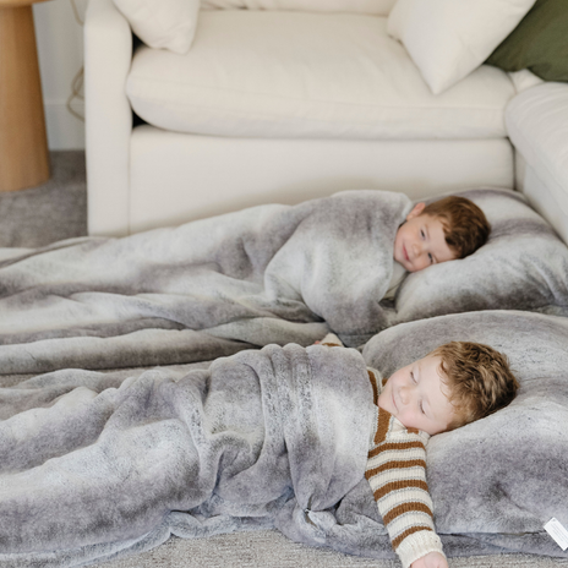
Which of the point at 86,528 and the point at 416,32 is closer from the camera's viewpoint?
the point at 86,528

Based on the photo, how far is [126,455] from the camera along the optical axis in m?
1.31

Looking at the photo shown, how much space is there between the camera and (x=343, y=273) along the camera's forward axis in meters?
1.82

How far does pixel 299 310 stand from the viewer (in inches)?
73.4

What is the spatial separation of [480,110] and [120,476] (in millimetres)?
1381

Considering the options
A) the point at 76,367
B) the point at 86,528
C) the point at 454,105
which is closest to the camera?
the point at 86,528

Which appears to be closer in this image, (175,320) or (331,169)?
(175,320)

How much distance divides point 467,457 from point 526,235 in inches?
27.4

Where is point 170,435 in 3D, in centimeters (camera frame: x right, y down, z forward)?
(-18, 25, 133)

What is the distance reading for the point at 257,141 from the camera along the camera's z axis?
2.14 m

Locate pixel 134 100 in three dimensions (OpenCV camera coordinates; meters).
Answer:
(-0.38, -0.46, 2.04)

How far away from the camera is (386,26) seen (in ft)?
7.98

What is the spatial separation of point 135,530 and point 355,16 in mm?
1756

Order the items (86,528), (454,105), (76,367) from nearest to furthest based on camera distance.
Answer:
(86,528)
(76,367)
(454,105)

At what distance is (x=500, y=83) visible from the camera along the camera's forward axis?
2.21m

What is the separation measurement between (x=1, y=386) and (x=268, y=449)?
629 mm

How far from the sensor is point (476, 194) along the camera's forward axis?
2070mm

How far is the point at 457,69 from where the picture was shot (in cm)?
211

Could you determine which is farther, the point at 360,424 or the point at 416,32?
the point at 416,32

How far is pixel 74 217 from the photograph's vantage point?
2.46 m

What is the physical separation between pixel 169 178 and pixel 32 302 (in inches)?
20.3

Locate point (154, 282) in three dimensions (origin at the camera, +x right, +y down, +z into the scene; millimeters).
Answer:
(-307, -4, 1940)

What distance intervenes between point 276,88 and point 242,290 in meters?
0.53
